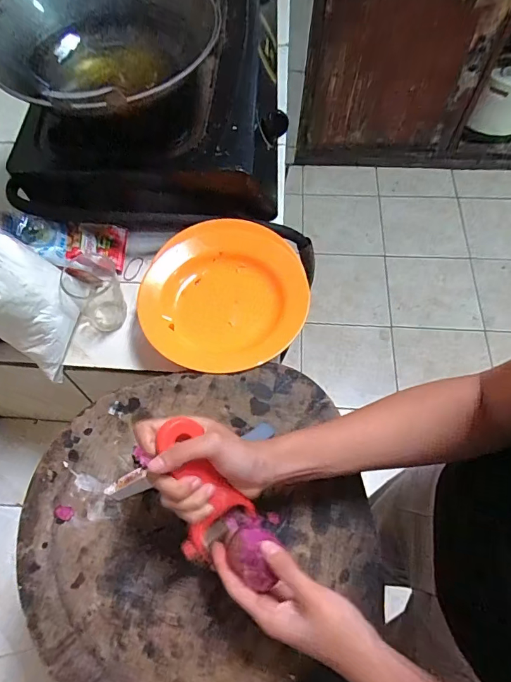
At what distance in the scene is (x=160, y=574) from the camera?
0.398m

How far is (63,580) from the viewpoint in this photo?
1.276ft

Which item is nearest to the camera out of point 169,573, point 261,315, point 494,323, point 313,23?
point 169,573

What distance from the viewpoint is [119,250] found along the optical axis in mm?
627

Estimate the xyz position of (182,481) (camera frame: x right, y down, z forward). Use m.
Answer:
(-0.057, 0.108, 0.322)

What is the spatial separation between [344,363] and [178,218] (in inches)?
37.22

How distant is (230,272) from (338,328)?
93.4 centimetres

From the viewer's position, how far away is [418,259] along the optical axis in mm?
1607

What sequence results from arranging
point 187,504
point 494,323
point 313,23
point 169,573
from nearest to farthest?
point 187,504 → point 169,573 → point 313,23 → point 494,323

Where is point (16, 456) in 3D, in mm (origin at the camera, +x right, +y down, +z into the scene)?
(-452, 218, 763)

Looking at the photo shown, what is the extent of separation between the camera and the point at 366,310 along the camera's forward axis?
1.504m

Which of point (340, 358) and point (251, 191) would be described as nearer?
point (251, 191)

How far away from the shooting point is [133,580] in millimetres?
394

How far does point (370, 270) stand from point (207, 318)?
1129 mm

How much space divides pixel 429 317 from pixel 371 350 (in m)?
0.242

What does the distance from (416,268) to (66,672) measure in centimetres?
153.8

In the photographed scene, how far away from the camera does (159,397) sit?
0.480 metres

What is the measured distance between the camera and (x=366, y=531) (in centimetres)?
42.3

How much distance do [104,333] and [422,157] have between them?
1.626 meters

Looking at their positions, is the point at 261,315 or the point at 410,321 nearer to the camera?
the point at 261,315

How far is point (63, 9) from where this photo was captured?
580 mm

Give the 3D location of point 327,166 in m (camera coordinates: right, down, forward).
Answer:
(0.285, -0.708, 1.807)

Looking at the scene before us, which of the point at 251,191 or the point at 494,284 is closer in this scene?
the point at 251,191
